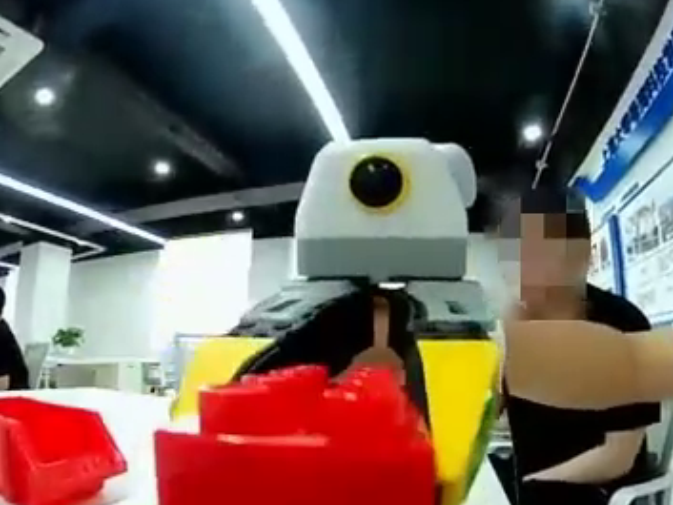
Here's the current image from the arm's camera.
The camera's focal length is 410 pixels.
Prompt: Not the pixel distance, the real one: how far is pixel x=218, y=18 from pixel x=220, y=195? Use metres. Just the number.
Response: 2.57

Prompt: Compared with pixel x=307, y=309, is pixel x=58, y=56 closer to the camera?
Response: no

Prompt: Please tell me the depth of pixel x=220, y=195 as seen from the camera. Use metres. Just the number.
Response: 4.42

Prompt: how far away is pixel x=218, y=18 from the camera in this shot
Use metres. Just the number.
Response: 2.06

